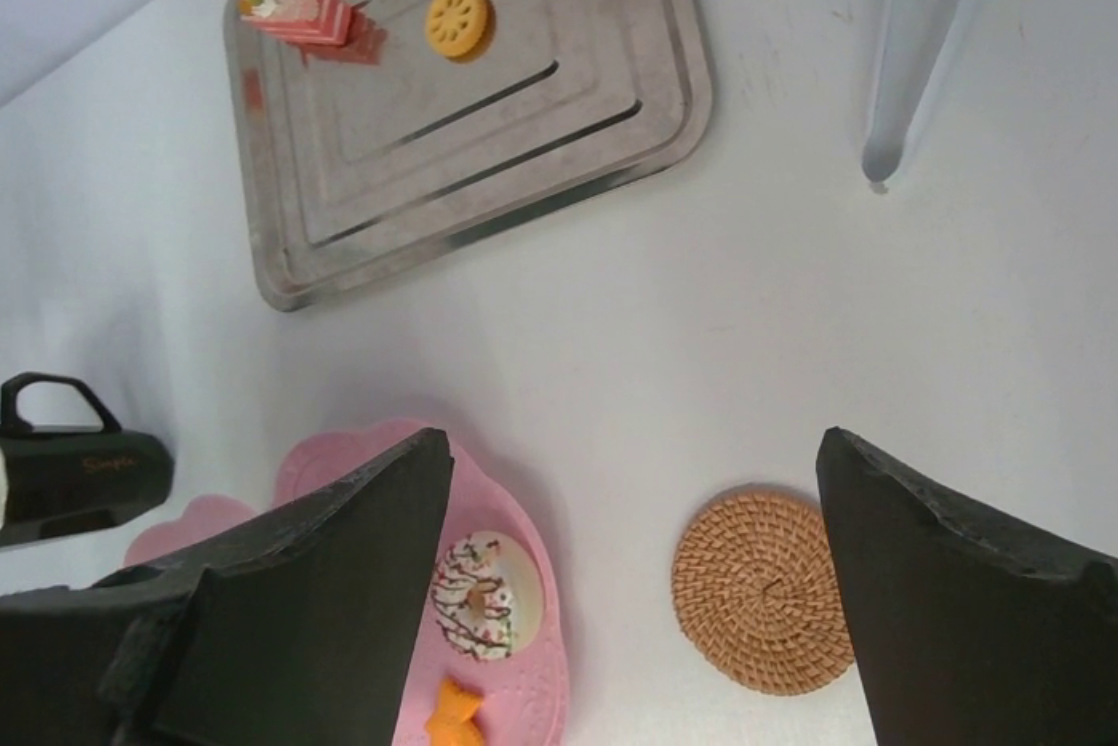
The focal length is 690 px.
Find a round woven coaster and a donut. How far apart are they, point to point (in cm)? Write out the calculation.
Round woven coaster: at (757, 593), depth ≈ 34.0 cm
Donut: at (488, 581), depth ≈ 36.1 cm
Offset in the image plane ≈ 13.7 cm
Depth offset = 36.1 − 34.0 = 2.1 cm
Distance = √(offset in the image plane² + depth offset²) = √(13.7² + 2.1²) = 13.9 cm
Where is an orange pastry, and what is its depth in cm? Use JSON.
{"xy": [450, 709], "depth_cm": 40.3}
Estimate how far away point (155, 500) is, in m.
0.525
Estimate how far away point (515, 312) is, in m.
0.409
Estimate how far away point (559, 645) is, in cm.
37.2
